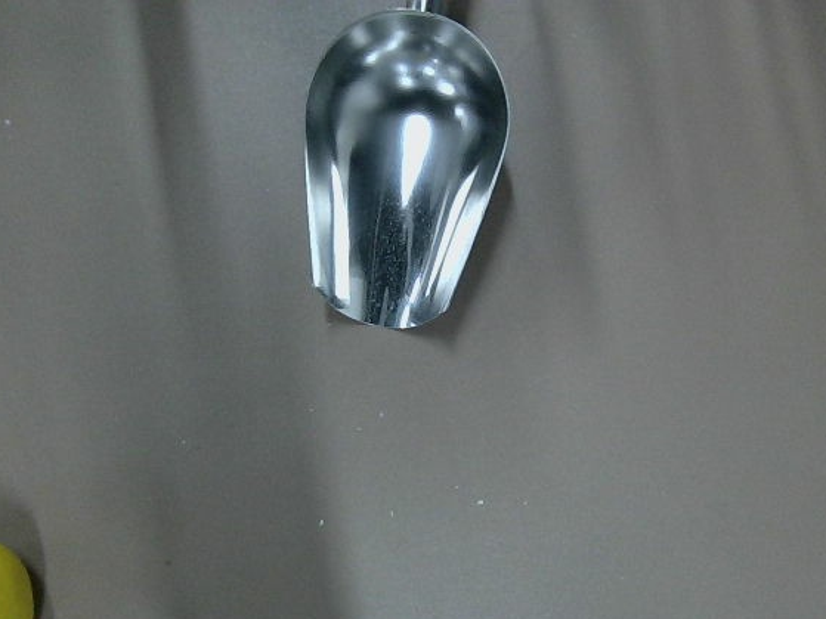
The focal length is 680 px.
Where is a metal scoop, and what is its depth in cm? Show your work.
Position in the image: (407, 102)
Edge pixels: (306, 163), (500, 163)
Span in the image = 500 - 306 = 194 px
Real span ≈ 9.3 cm
Distance from the camera = focal length × real span / span in the image = 680 × 9.3 / 194 = 32.6 cm
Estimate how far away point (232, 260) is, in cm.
35.4
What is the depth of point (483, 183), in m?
0.33
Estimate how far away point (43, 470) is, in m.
0.35
